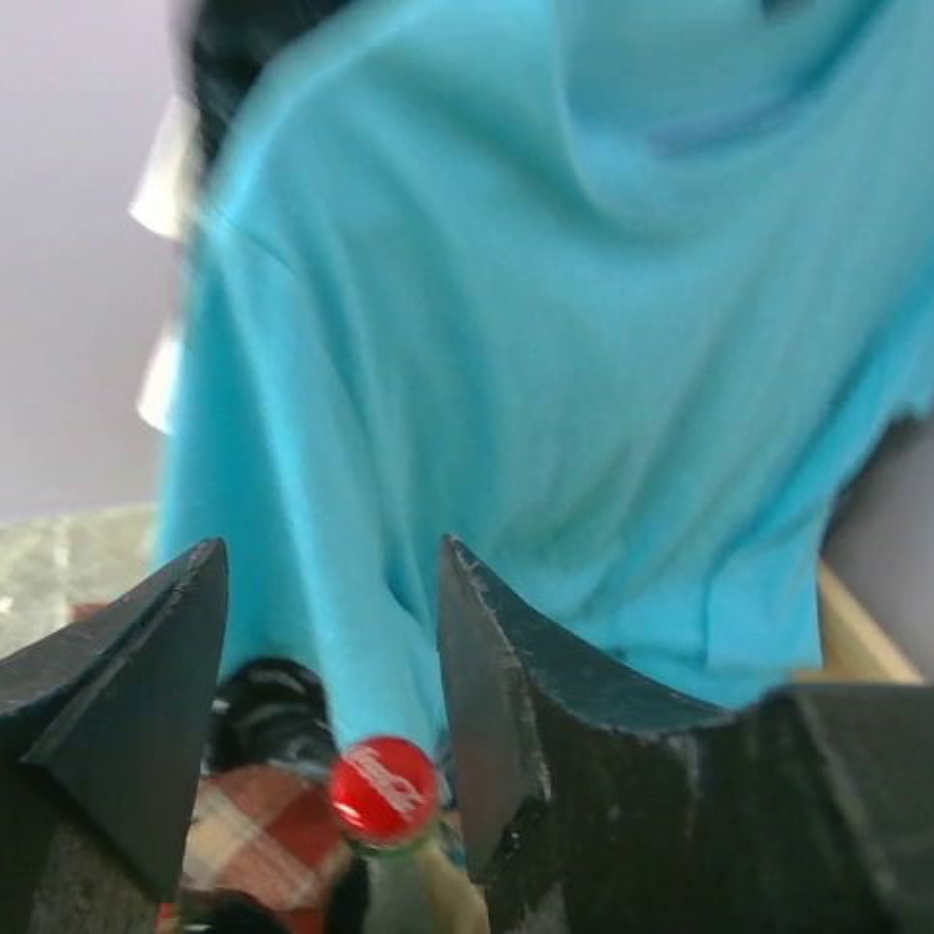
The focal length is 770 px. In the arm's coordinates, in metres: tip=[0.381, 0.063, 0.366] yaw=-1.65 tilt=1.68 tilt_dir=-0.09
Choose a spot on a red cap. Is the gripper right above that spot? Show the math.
Red cap: at (382, 787)
Going straight down, the gripper lands at: (369, 735)
Offset right in the picture ≈ 0.004 m
Offset up in the picture ≈ -0.015 m
Picture right, in the arm's axes = (cos(yaw), sin(yaw)) = (cos(-1.65), sin(-1.65)) = (-0.079, -0.997)
Picture up, in the arm's axes = (-sin(yaw), cos(yaw)) = (0.997, -0.079)
Move = offset right × picture right + offset up × picture up = 0.004 × (-0.079, -0.997) + (-0.015) × (0.997, -0.079) = (-0.015, -0.003) m
New position = tip + move = (0.381, 0.063) + (-0.015, -0.003) = (0.366, 0.060) m
Distance to move = √((-0.015)² + (-0.003)²) = 0.015 m
Lined up (within 0.02 m)? 0.015 < 0.02, so yes
